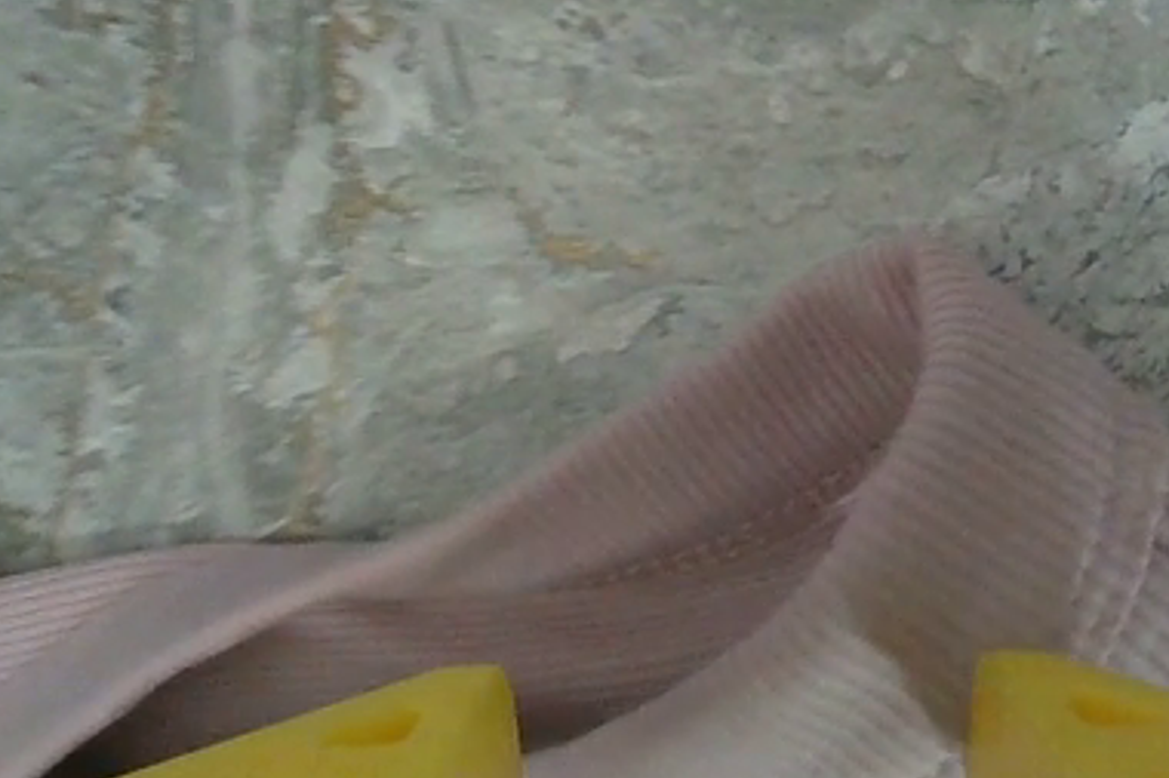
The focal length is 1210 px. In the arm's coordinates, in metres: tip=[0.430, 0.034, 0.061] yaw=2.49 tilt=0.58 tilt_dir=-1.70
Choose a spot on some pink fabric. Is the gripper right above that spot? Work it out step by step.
Pink fabric: pixel (742, 598)
Going straight down, the gripper lands at: (788, 670)
Offset right in the picture ≈ -0.011 m
Offset up in the picture ≈ 0.001 m
Picture right, in the arm's axes = (cos(yaw), sin(yaw)) = (cos(2.49), sin(2.49)) = (-0.795, 0.606)
Picture up, in the arm's axes = (-sin(yaw), cos(yaw)) = (-0.606, -0.795)
Move = offset right * picture right + offset up * picture up = -0.011 * (-0.795, 0.606) + 0.001 * (-0.606, -0.795) = (0.008, -0.007) m
Target = tip + move = (0.430, 0.034) + (0.008, -0.007) = (0.438, 0.027) m
Length of the move = sqrt(0.008^2 + (-0.007)^2) = 0.011 m
Lined up (within 0.02 m)? 0.011 < 0.02, so yes
